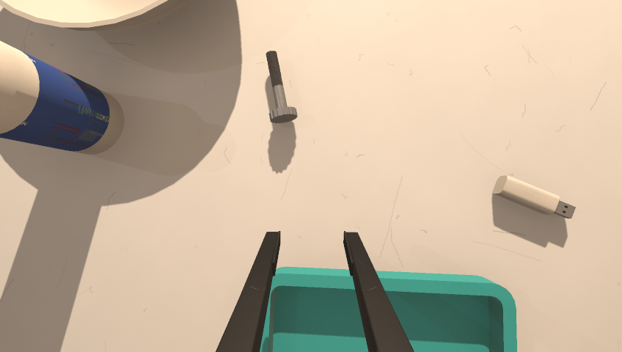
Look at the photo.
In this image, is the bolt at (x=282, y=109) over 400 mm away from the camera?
Nope
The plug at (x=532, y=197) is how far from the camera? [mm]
191
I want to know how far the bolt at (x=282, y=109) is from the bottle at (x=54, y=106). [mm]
128
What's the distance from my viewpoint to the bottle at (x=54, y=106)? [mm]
168
